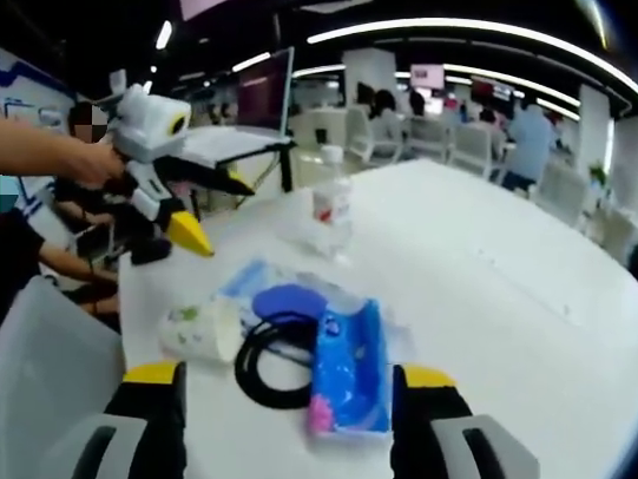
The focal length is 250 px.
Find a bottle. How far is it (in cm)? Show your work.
Pixel: (334, 210)
Endpoints: (313, 202), (349, 201)
Apparent span = √((349 - 313)² + (202 - 201)²) = 36 px
Physical span ≈ 5.6 cm
Depth = focal length · physical span / apparent span = 250 · 5.6 / 36 = 38.9 cm
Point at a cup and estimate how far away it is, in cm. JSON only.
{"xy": [197, 330], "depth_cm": 24.1}
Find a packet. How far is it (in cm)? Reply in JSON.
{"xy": [280, 300], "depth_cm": 33.1}
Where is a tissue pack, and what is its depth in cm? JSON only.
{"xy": [350, 363], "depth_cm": 21.7}
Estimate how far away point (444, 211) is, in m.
0.523
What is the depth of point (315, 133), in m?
4.375
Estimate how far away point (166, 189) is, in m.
0.223
